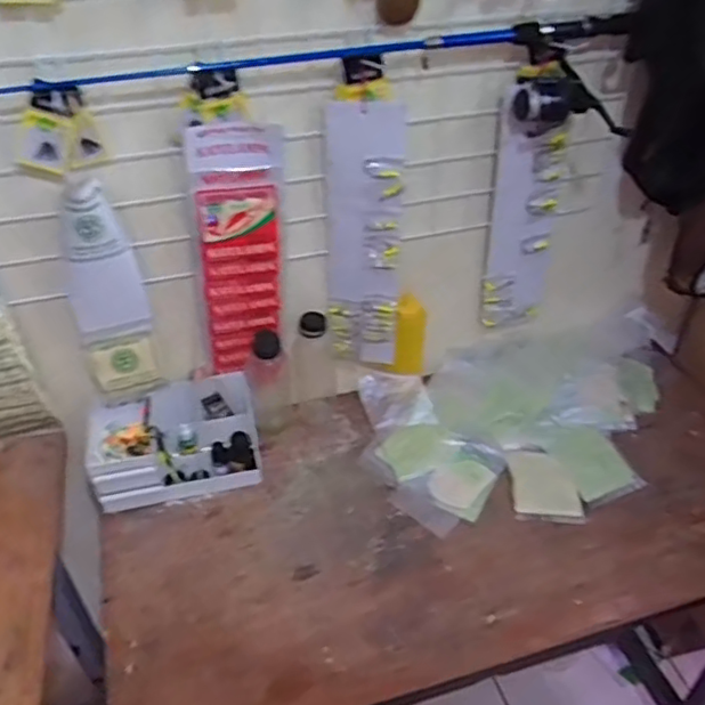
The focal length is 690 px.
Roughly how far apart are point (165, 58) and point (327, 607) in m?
0.67

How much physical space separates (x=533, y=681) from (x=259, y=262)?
1076mm

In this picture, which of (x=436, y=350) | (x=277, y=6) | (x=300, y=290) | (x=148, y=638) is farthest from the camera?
(x=436, y=350)

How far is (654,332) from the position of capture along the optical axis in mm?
1223

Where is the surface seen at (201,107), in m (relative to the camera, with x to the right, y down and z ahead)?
(-0.171, -0.278, 0.788)

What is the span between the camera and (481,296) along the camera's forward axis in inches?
43.90

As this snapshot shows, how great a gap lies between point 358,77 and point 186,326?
1.363 feet

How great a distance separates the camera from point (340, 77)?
0.81 meters

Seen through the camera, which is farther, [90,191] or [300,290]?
[300,290]

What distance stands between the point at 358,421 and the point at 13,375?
1.653 ft

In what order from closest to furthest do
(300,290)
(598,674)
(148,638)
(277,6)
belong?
(277,6)
(148,638)
(300,290)
(598,674)

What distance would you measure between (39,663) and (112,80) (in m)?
0.64

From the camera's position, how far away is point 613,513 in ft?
3.20

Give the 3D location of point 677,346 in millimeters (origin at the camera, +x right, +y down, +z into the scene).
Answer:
(558, -11, 1193)

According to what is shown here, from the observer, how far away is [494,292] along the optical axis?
112.1 centimetres

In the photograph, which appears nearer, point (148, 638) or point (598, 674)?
point (148, 638)

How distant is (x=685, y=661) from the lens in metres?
1.48

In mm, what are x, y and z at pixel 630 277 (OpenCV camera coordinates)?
(453, -122, 1134)

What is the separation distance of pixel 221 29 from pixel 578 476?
771 mm

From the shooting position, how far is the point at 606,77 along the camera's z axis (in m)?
0.92

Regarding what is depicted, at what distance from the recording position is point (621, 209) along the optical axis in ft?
3.55

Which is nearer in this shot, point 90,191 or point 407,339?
point 90,191

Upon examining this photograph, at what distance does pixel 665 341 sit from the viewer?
122.2cm
